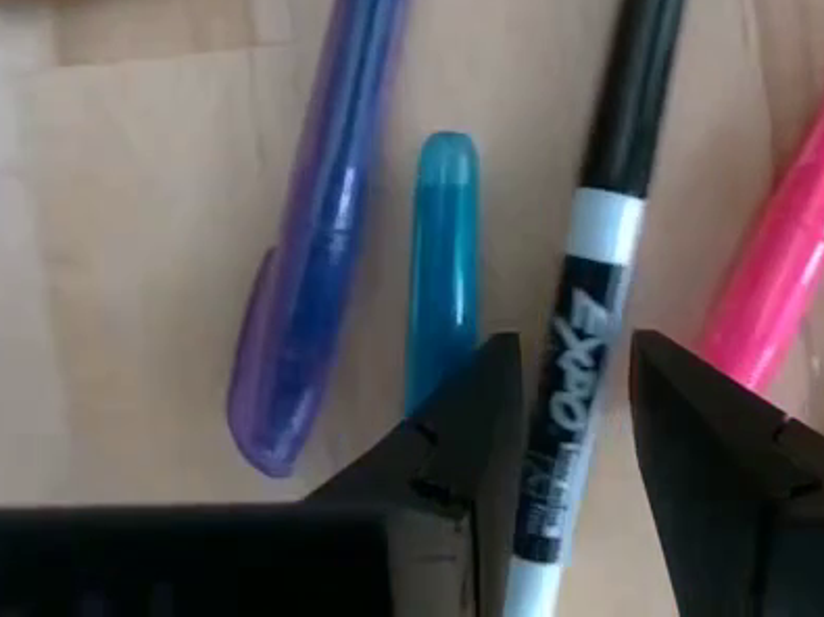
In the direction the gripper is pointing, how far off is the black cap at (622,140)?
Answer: 1.0 centimeters more.
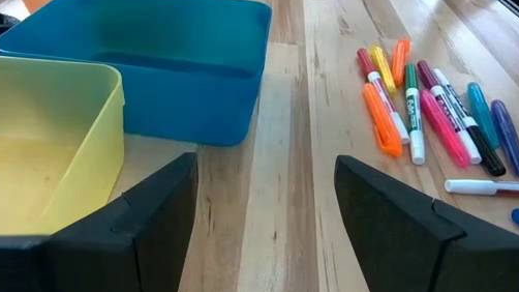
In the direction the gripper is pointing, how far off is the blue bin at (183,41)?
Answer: 24.8 centimeters more.
